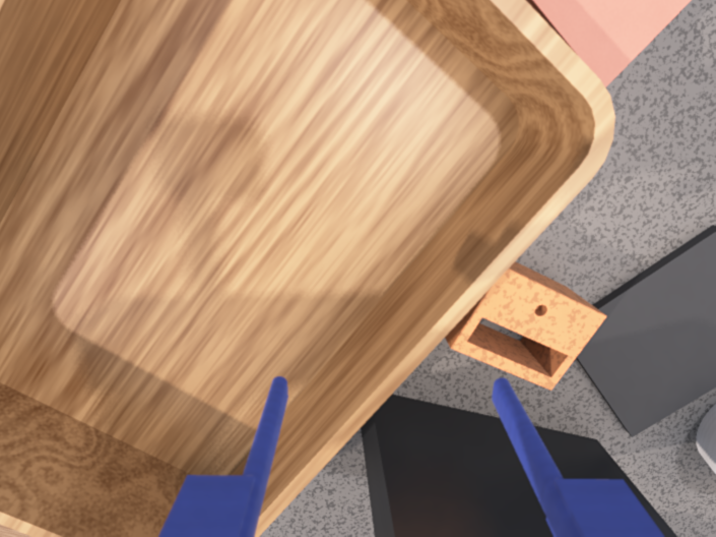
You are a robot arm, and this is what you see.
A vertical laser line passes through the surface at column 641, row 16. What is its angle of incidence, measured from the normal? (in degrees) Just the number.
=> 0
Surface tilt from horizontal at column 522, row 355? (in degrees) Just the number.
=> 90
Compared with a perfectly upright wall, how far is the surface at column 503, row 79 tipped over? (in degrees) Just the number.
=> 0
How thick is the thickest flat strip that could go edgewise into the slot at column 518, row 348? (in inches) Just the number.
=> 0.6
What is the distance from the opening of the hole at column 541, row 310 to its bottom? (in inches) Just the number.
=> 0.3
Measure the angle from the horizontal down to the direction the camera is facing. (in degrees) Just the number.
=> 68
